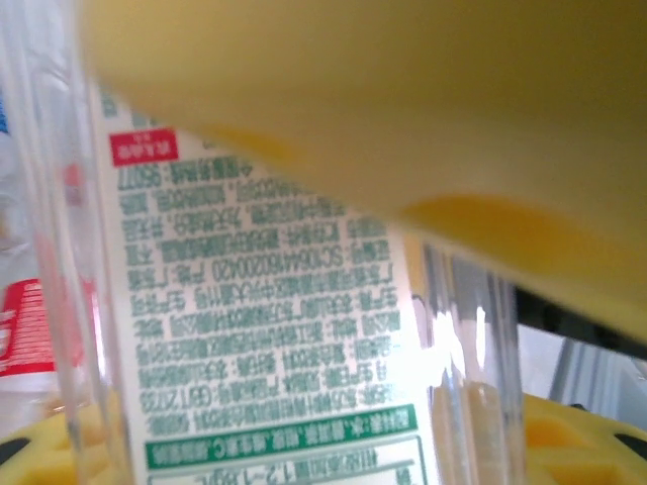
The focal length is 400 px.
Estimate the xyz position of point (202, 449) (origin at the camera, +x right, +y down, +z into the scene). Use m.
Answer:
(-0.015, 0.027, 0.051)

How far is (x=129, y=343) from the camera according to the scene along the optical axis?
2.16 inches

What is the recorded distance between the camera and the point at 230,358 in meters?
0.056

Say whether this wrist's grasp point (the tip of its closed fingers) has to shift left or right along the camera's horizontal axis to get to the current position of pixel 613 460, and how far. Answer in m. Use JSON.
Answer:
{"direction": "right", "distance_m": 0.042}

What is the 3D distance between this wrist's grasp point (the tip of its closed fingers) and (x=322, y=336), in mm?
42

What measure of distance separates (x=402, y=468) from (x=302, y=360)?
0.064 ft

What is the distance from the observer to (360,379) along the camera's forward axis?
0.057 meters

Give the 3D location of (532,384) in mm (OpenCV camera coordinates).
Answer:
(249, 163, 456)

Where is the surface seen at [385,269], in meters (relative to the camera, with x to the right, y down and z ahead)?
(0.010, 0.004, 0.060)

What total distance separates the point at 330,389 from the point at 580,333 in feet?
0.219

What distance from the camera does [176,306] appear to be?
5.6 cm

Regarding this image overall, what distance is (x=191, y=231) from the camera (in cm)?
5.7

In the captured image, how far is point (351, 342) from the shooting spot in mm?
58

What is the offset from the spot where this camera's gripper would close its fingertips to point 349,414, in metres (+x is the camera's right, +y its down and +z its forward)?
(0.004, -0.011, -0.037)

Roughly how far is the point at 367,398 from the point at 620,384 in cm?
69.1

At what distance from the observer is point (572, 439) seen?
0.203 feet

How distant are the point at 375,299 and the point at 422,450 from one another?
0.021 m

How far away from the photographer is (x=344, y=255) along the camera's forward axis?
0.059 meters

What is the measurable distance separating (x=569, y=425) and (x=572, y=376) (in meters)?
0.550

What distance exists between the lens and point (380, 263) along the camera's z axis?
0.196 feet
